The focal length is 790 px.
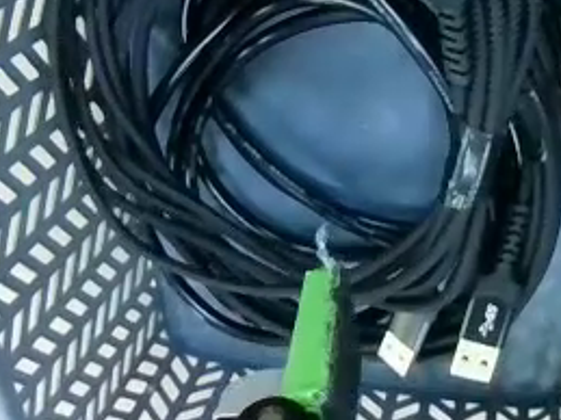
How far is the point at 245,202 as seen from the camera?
1.119ft

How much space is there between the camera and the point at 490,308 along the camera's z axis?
0.936 feet

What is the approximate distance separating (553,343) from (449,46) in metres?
0.175

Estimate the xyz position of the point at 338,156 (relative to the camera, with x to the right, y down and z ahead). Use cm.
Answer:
(2.4, -2.1, 31.8)

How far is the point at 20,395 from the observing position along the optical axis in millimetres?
287

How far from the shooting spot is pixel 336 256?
334mm

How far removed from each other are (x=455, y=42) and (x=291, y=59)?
0.092m

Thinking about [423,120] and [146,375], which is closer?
[423,120]

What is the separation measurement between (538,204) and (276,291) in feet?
0.360

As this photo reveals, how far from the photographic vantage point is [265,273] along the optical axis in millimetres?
317

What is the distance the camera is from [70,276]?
12.21 inches

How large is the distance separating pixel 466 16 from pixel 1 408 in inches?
8.47

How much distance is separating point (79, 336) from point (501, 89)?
202 millimetres

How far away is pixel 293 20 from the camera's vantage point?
0.268 meters

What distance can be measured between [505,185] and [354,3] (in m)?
0.083

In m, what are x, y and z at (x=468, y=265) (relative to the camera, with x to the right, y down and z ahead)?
(0.066, 0.020, 0.270)

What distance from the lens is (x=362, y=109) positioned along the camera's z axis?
30.4 cm

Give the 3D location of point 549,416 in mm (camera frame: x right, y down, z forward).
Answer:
(125, 101, 351)

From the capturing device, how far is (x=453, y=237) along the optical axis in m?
0.265
